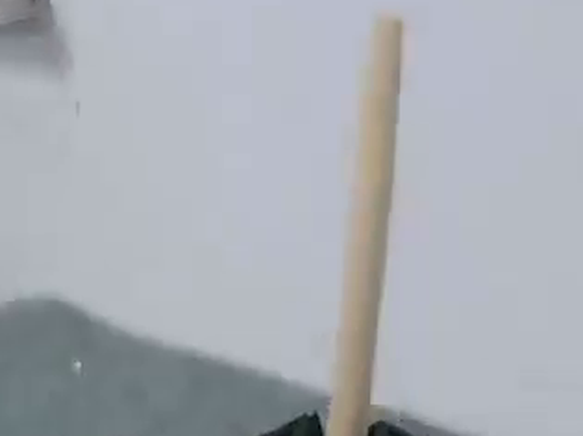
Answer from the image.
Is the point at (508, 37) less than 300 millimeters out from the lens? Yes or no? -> no
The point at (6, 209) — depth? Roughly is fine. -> about 657 millimeters
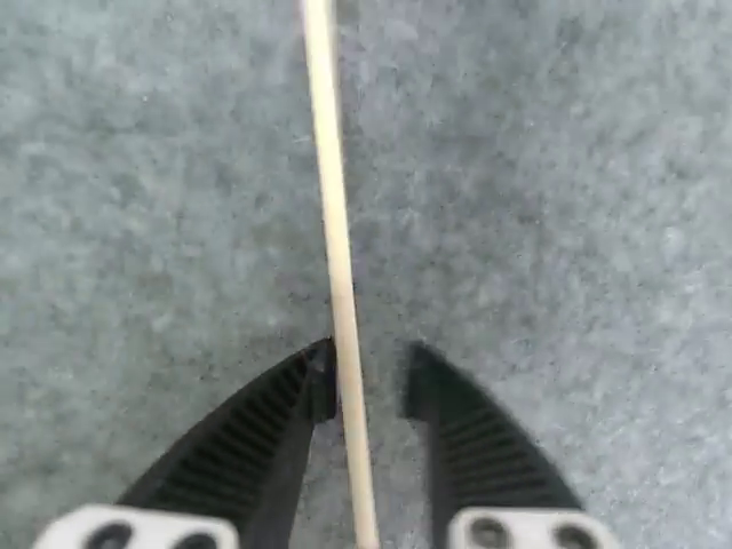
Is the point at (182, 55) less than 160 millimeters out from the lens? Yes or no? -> yes
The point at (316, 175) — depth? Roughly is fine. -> about 135 millimeters
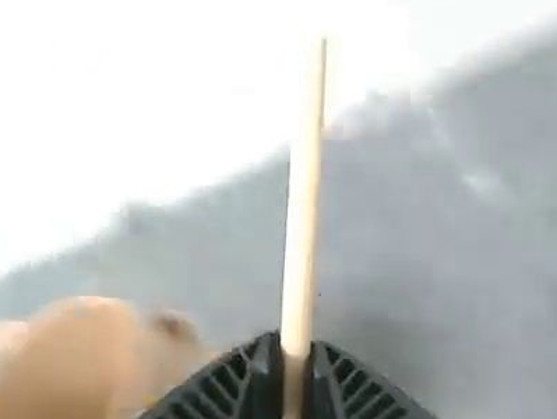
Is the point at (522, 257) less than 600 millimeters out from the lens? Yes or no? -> yes
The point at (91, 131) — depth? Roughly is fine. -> about 487 millimeters
